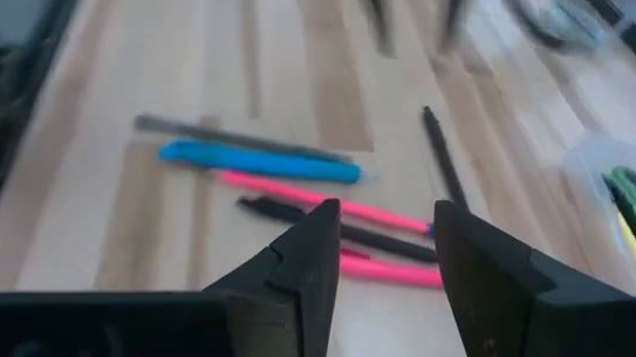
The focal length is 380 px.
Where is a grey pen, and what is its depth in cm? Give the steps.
Pixel: (152, 123)
Edge pixels: (134, 120), (346, 162)
Span in the image = √((346 - 134)² + (162 - 120)²) = 216 px
Real span ≈ 14.7 cm
Distance from the camera = focal length × real span / span in the image = 380 × 14.7 / 216 = 25.9 cm
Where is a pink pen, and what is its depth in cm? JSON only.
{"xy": [238, 179], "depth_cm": 24.8}
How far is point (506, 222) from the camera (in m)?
0.30
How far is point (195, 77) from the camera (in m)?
0.29
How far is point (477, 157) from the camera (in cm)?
33.9
